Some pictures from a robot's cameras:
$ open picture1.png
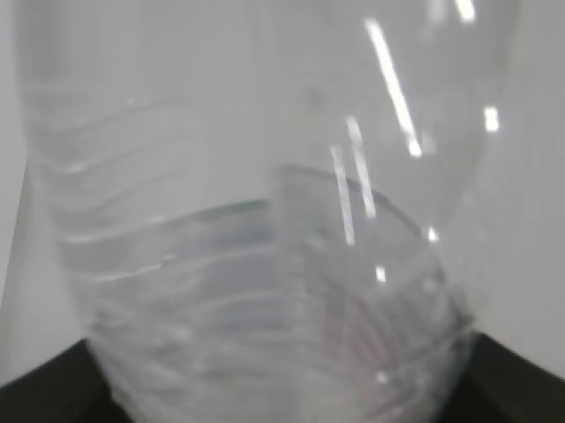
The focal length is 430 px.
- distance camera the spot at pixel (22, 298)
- 16 inches
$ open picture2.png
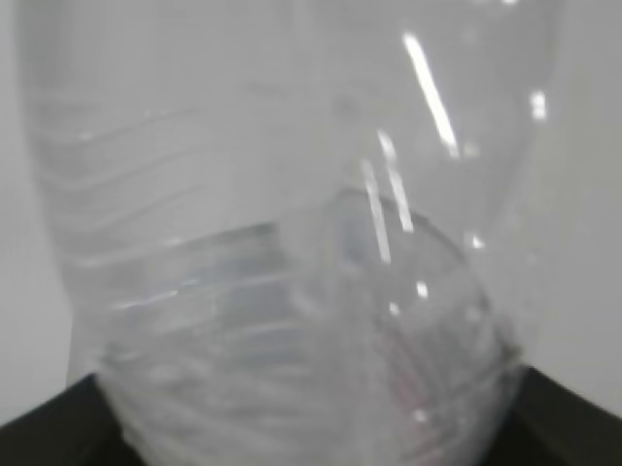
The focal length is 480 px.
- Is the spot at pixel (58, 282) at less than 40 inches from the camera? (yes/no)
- yes
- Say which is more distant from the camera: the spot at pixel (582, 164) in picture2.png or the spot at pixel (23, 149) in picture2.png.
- the spot at pixel (23, 149) in picture2.png
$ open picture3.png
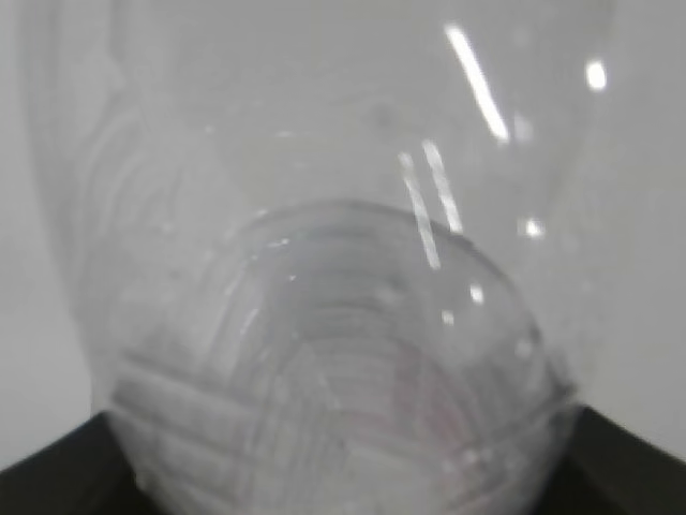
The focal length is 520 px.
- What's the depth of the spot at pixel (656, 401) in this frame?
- 13 inches
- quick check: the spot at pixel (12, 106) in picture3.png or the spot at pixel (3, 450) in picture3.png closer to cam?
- the spot at pixel (3, 450) in picture3.png
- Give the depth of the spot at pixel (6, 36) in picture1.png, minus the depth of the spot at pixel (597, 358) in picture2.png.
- 4 inches
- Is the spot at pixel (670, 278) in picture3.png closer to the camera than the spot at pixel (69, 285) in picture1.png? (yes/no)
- yes
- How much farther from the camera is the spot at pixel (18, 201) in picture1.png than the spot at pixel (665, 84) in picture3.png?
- 3 inches
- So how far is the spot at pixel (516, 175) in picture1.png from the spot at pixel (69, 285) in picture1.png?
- 16 inches
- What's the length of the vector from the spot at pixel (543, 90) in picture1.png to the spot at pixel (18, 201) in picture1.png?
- 19 inches
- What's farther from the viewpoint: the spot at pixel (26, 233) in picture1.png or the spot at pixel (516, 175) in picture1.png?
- the spot at pixel (26, 233) in picture1.png
